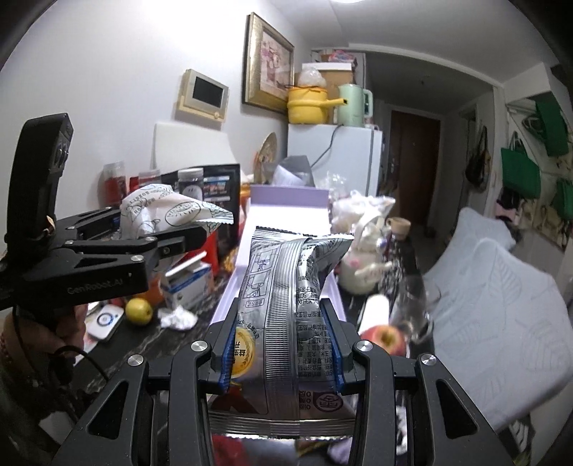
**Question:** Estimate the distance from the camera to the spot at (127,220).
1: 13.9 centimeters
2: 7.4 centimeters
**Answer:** 1

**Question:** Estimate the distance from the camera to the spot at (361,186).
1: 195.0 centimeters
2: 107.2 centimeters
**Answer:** 2

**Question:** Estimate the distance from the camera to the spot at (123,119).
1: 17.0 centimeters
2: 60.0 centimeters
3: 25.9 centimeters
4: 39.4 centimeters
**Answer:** 4

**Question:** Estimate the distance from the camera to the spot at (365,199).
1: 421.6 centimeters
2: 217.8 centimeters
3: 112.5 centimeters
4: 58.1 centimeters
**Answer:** 4

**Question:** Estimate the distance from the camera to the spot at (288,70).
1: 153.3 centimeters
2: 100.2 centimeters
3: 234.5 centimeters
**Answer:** 2

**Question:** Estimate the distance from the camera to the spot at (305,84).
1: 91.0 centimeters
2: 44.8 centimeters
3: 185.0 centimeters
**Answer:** 1

